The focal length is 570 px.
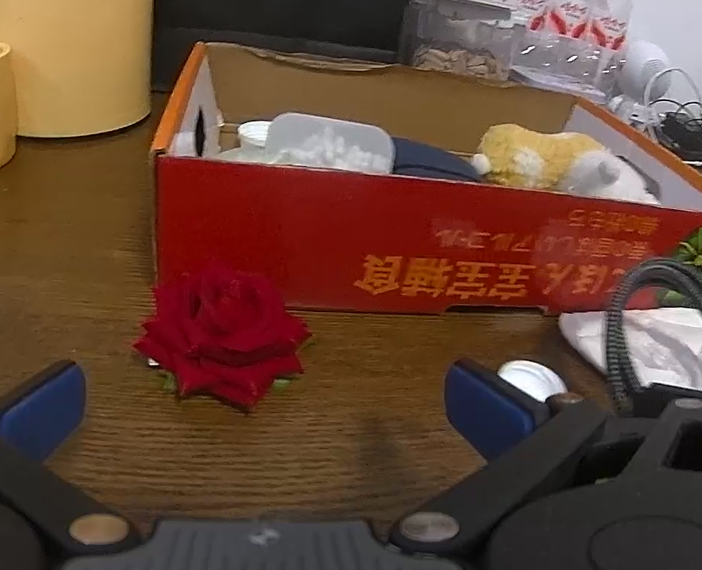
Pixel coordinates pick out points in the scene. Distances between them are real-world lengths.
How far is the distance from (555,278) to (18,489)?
250 mm

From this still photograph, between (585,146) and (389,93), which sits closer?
(585,146)

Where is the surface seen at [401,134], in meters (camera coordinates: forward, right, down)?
(0.448, 0.043, -0.122)

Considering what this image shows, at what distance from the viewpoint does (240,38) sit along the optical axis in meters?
0.488

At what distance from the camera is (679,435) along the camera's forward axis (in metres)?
0.086

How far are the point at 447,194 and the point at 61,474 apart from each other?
0.177 meters

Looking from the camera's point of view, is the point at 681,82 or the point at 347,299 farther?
the point at 681,82

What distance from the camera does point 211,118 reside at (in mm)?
367

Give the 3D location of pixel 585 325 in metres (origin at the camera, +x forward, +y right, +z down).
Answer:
(0.263, 0.117, 0.022)

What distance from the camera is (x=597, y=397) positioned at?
0.235 m

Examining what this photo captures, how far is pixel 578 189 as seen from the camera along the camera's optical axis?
0.329 meters

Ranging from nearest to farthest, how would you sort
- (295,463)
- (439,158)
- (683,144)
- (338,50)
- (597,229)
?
(295,463) < (597,229) < (439,158) < (338,50) < (683,144)

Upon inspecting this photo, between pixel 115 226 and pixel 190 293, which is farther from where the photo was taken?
pixel 115 226

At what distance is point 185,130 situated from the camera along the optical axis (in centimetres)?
25.6

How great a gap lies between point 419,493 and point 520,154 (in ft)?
0.834

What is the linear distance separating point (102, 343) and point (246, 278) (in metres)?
0.068

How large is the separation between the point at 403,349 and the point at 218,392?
86 millimetres

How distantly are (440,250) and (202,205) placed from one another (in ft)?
0.333

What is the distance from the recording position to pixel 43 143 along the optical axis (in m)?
0.356

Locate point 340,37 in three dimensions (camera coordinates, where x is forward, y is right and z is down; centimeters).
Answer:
(50.0, -0.5, -23.4)

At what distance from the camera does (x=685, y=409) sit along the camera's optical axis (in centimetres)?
9.1

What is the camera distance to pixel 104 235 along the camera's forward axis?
27.3 cm

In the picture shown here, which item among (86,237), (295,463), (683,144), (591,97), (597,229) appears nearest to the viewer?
(295,463)
